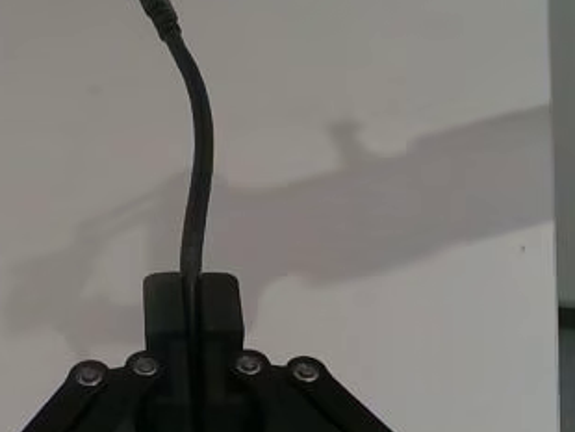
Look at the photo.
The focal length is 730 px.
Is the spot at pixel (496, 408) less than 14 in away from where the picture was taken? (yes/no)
yes

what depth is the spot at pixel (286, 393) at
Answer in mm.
~142 mm

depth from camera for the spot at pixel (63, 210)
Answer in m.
~0.36 m

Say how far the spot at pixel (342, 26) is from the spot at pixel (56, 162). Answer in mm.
~183 mm

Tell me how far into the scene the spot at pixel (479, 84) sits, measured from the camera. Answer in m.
~0.39 m

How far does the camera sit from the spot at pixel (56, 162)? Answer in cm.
~39 cm

